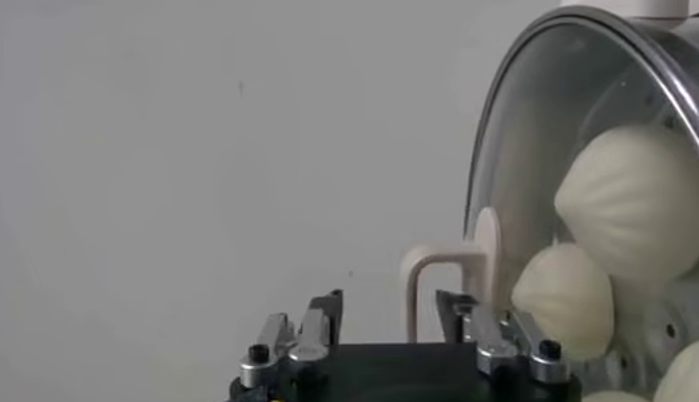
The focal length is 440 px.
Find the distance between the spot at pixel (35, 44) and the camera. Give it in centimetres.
Its depth is about 53.1 centimetres.
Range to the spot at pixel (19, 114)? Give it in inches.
I'd estimate 20.9 inches.
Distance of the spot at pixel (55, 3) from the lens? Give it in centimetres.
About 53.1 centimetres from the camera.
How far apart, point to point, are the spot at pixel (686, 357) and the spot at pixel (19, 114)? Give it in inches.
Roughly 25.9 inches in a straight line.
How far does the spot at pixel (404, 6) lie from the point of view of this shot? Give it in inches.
I'd say 20.2 inches.
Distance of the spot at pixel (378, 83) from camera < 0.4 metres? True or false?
false
